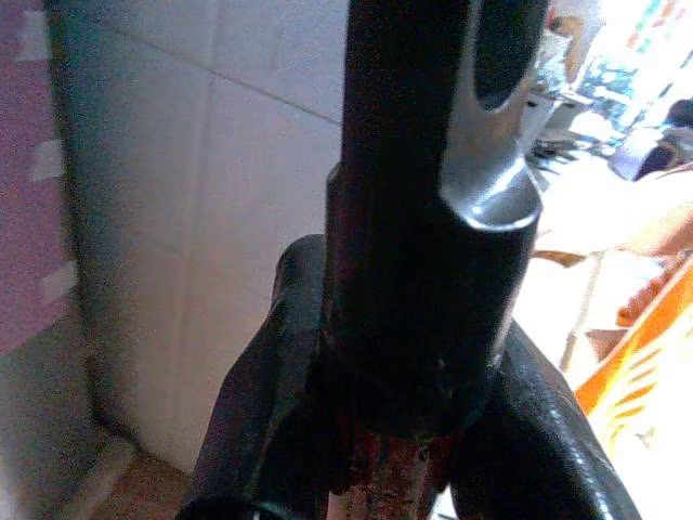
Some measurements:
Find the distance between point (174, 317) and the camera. around 61.6 cm
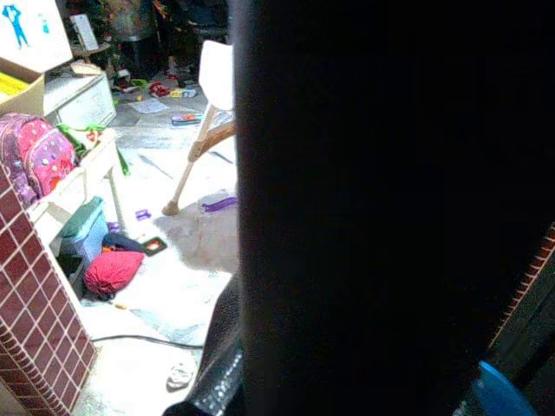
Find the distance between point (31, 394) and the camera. around 71.2 cm
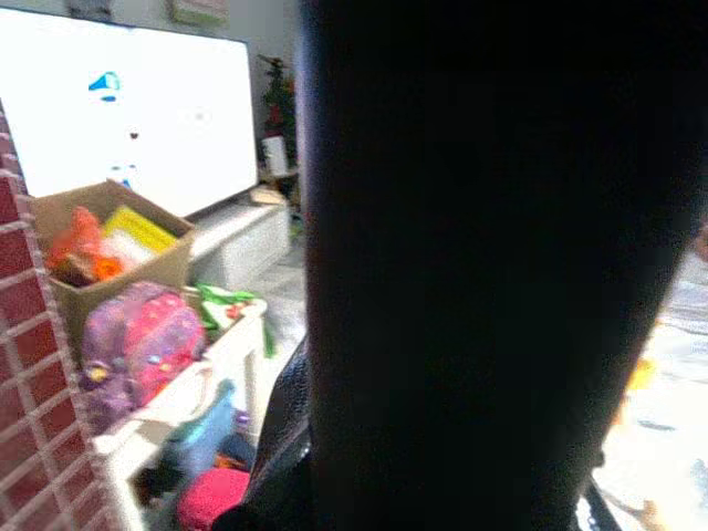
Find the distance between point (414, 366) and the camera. around 6.6 cm
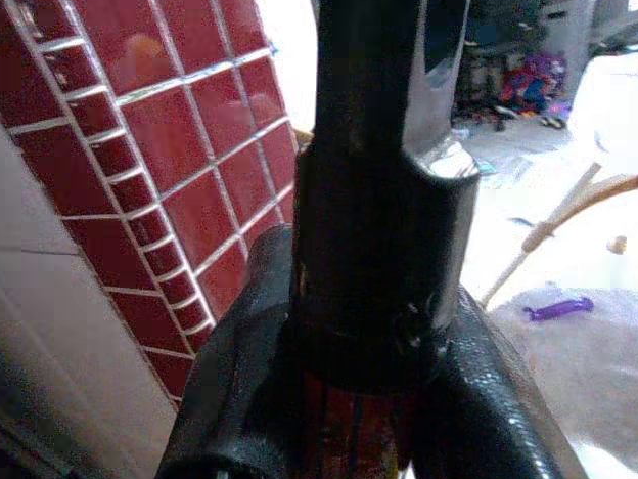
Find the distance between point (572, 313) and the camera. around 108.2 cm
